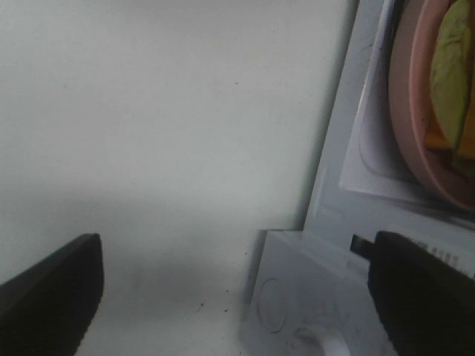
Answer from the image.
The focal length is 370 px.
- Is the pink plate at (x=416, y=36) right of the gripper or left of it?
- right
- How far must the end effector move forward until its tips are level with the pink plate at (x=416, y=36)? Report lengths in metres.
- about 0.142 m
